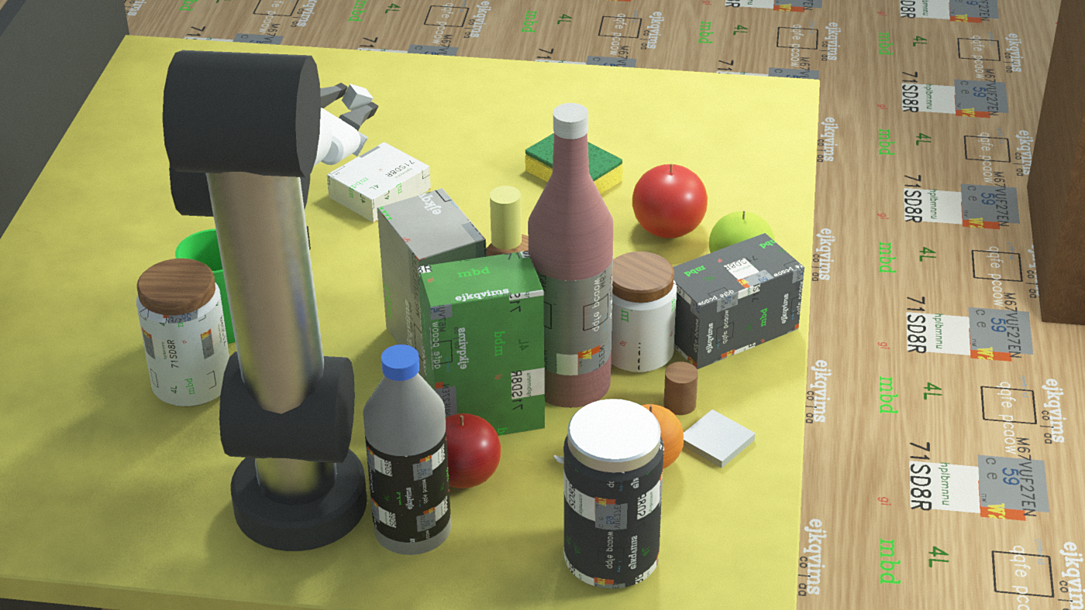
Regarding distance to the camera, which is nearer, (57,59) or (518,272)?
(518,272)

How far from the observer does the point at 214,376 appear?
173.6 cm

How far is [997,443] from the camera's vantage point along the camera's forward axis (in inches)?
102.23

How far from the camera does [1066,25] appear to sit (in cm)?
279.2

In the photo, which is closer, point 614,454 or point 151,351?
point 614,454

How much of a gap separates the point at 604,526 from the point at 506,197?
37.3cm

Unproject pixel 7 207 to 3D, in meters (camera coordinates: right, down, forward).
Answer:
(-0.564, -0.102, 1.973)

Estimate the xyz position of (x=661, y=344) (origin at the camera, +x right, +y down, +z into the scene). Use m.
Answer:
(0.112, 0.037, 1.763)

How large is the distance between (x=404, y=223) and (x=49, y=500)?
1.319 ft

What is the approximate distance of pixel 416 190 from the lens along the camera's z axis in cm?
200.8

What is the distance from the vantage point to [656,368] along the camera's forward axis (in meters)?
1.778

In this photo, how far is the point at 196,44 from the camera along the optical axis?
7.448ft

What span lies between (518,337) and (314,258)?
14.24 inches

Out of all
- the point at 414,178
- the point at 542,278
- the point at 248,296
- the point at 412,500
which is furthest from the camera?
the point at 414,178

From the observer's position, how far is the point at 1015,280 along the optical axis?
2884 mm

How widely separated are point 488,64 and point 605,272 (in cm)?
62.9

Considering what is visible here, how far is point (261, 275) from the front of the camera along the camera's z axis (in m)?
1.429

